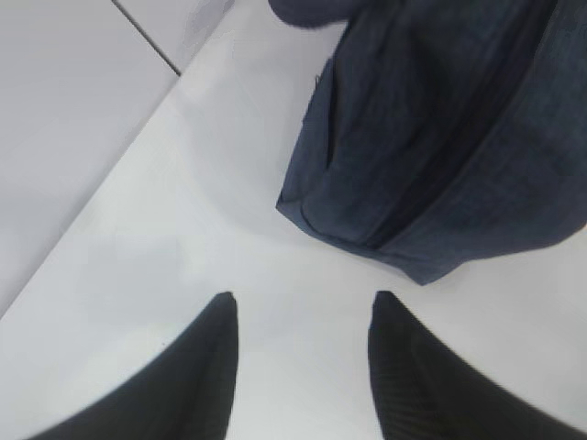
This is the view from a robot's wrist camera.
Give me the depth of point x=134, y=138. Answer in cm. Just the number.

44.7

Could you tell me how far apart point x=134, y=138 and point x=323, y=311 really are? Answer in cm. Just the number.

25.2

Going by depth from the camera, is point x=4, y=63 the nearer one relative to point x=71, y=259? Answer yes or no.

yes

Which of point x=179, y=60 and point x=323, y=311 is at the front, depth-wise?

point x=323, y=311

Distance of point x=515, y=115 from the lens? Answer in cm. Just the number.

14.7

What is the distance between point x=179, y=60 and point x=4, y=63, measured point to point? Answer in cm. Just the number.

16.1

